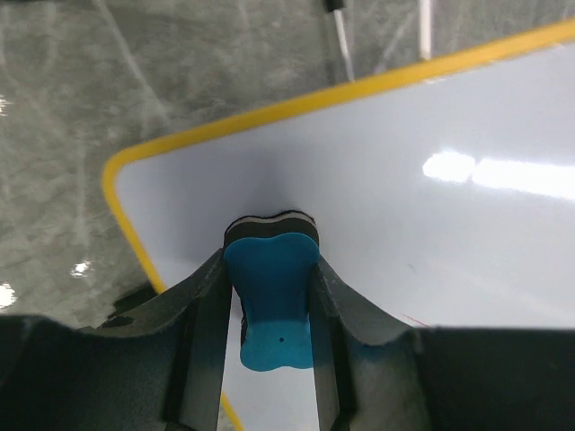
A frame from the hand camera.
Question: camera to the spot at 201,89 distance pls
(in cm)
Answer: 18.3

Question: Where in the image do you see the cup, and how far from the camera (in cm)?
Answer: no cup visible

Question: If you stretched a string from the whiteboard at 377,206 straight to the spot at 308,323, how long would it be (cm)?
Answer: 5.5

